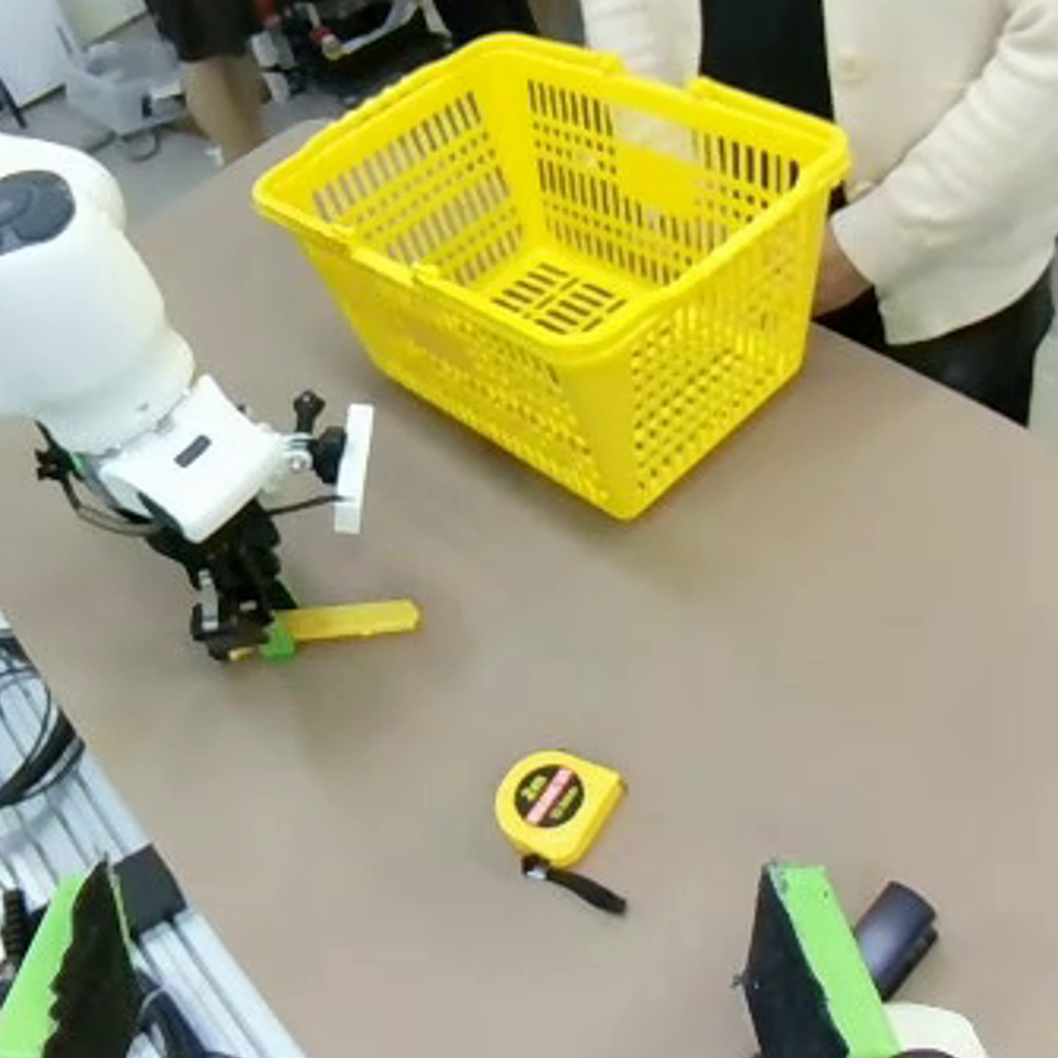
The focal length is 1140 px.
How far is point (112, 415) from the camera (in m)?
0.557
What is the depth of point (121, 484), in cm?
57.9
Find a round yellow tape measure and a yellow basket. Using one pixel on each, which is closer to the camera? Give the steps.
Round yellow tape measure: pixel (557, 800), depth ~ 60.5 cm
Yellow basket: pixel (570, 247), depth ~ 92.7 cm
Depths: 60.5 < 92.7
Closer: round yellow tape measure
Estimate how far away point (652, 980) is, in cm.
54.3
